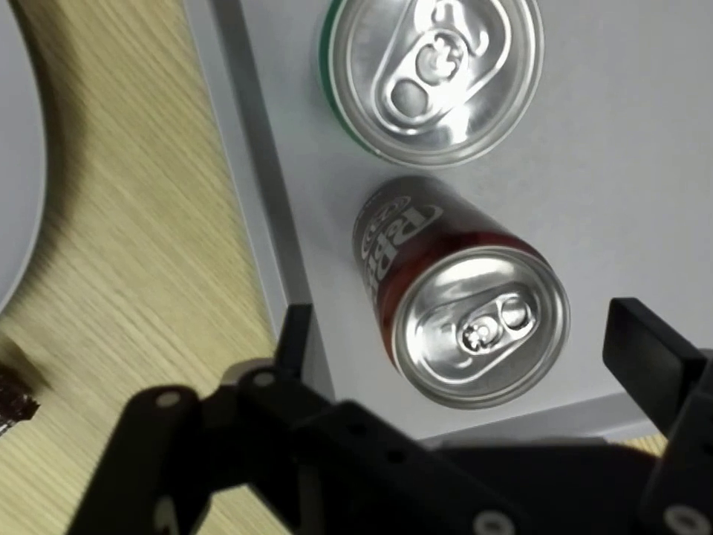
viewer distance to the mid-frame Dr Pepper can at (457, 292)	16.5cm
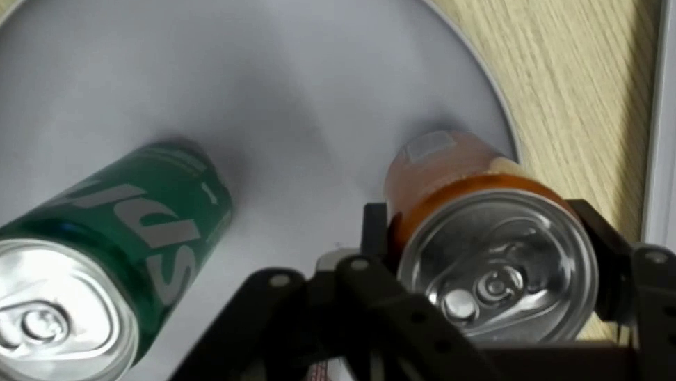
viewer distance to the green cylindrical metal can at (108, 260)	15.6cm
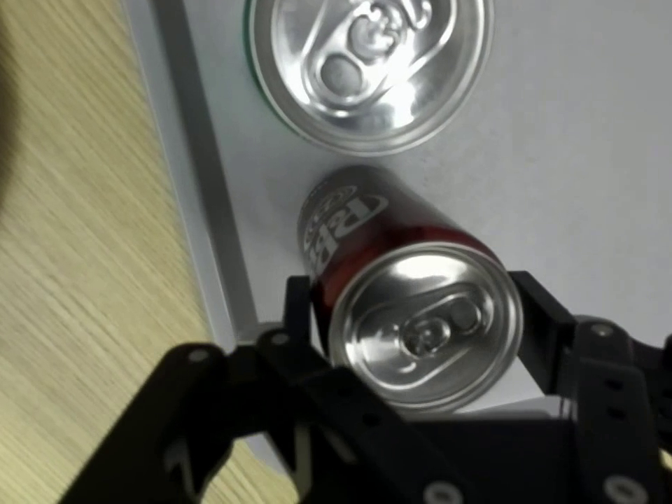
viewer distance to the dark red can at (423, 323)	14.3cm
